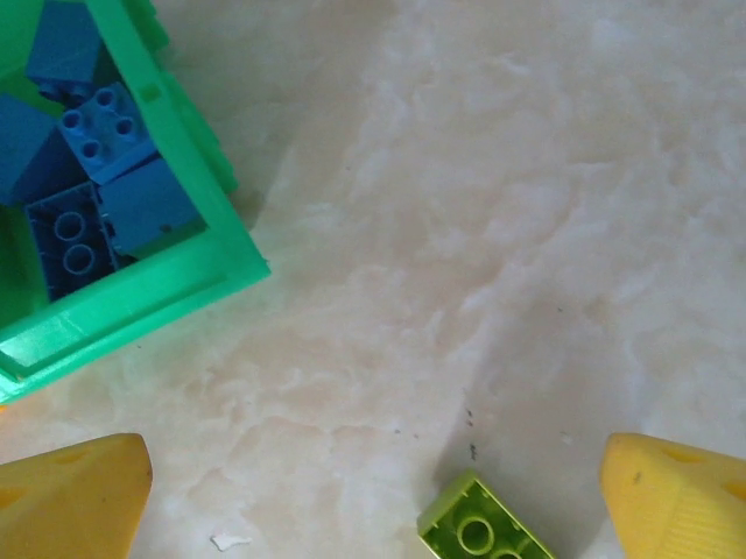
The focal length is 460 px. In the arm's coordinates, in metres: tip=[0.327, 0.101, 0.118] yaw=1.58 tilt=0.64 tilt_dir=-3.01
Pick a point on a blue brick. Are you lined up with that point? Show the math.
Blue brick: at (146, 206)
Going straight down, the gripper lands at: (397, 410)
Offset right in the image ≈ -0.100 m
Offset up in the image ≈ 0.083 m
Image right, in the arm's axes = (cos(yaw), sin(yaw)) = (cos(1.58), sin(1.58)) = (-0.009, 1.000)
Image up, in the arm's axes = (-sin(yaw), cos(yaw)) = (-1.000, -0.009)
Move = offset right · image right + offset up · image up = -0.100 · (-0.009, 1.000) + 0.083 · (-1.000, -0.009) = (-0.082, -0.101) m
Goal = tip + move = (0.327, 0.101) + (-0.082, -0.101) = (0.245, 0.000) m
Length of the move = √((-0.082)² + (-0.101)²) = 0.130 m
Lined up (within 0.02 m)? 0.130 ≥ 0.02, so no
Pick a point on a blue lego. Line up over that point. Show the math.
Blue lego: at (105, 131)
Going straight down, the gripper lands at: (397, 410)
Offset right in the image ≈ -0.116 m
Offset up in the image ≈ 0.113 m
Image right, in the arm's axes = (cos(yaw), sin(yaw)) = (cos(1.58), sin(1.58)) = (-0.009, 1.000)
Image up, in the arm's axes = (-sin(yaw), cos(yaw)) = (-1.000, -0.009)
Move = offset right · image right + offset up · image up = -0.116 · (-0.009, 1.000) + 0.113 · (-1.000, -0.009) = (-0.112, -0.117) m
Goal = tip + move = (0.327, 0.101) + (-0.112, -0.117) = (0.215, -0.016) m
Length of the move = √((-0.112)² + (-0.117)²) = 0.162 m
Already lined up (within 0.02 m)? 0.162 ≥ 0.02, so no
